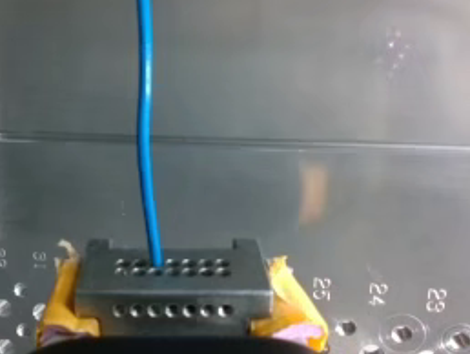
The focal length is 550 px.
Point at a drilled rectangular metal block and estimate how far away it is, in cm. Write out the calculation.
Pixel: (199, 296)
Opposite edges: (77, 287), (270, 287)
Apparent size = 270 − 77 = 193 px
True size ≈ 4.0 cm
Distance from the camera = focal length × true size ÷ apparent size = 550 × 4.0 ÷ 193 = 11.4 cm
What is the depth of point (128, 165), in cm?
22.0
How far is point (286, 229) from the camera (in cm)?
20.9
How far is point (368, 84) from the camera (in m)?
0.189
